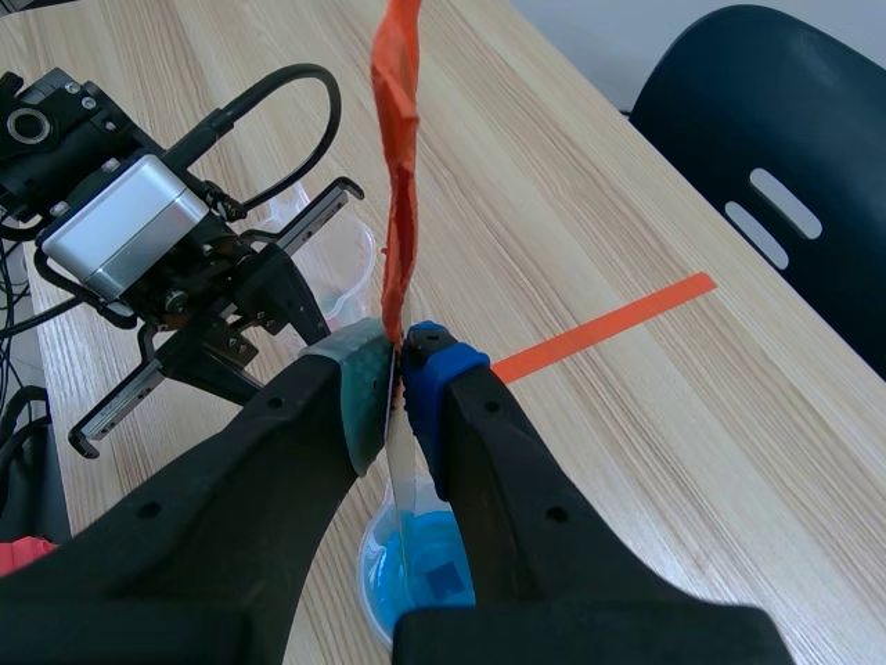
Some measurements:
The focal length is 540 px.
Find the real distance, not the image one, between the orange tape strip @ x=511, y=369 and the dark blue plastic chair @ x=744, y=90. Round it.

~0.41 meters.

